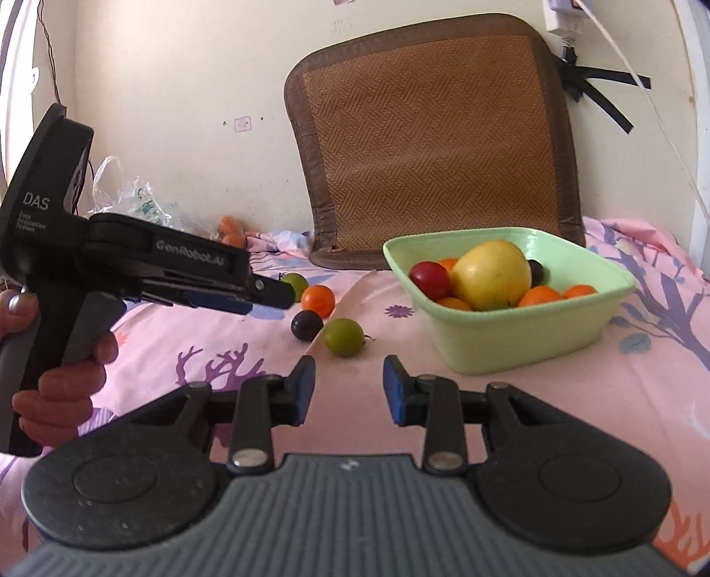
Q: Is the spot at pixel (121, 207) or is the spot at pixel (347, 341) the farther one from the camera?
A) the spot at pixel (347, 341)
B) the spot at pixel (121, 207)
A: B
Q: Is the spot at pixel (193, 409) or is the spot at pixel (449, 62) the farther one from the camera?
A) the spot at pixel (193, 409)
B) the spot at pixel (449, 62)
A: B
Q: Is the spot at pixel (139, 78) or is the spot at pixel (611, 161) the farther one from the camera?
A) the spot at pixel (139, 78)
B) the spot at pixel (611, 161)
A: A
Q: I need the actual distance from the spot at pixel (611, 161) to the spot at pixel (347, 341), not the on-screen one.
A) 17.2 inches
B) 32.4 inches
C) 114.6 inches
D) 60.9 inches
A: A
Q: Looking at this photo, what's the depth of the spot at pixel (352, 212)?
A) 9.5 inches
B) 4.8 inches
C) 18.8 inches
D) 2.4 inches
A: C
